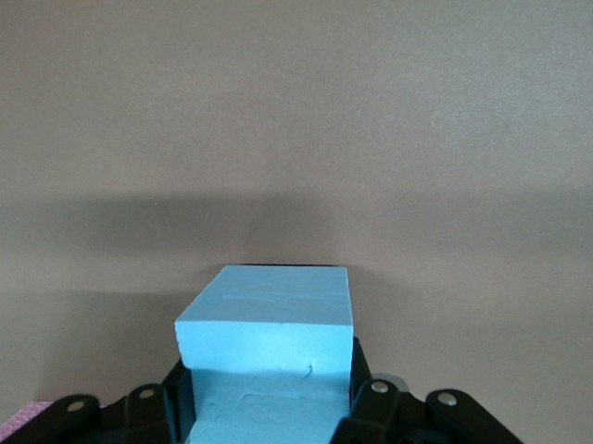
Which is the closer of the two, the light blue block near <270, 356> or the spot at pixel <483, 56>? Answer: The light blue block near <270, 356> is closer to the camera.
camera to the spot at pixel <69, 61> distance pls
Report lengths in centimeters. Answer: Roughly 17.9cm.
how about the spot at pixel <116, 162>, is it farther than 29cm from the camera
Write 1 for yes and 0 for no. Answer: 0
Compute the depth of the spot at pixel <365, 407> in camera coordinates. Report lengths in centimeters. Answer: The camera is 10.2cm from the spot at pixel <365, 407>.
What distance separates the spot at pixel <309, 121> from the camera in centimeters? Answer: I'd say 17.3cm.
What's the z-distance of the spot at pixel <83, 92> from the camera in centimeters? Answer: Approximately 18.1cm.
Where along the depth axis is the spot at pixel <120, 57>, counting from the camera in centimeters? Answer: That's 17.6cm.
Can you measure the spot at pixel <309, 121> to the light blue block near <270, 356> in centimeters? Answer: About 10.8cm, straight-line.
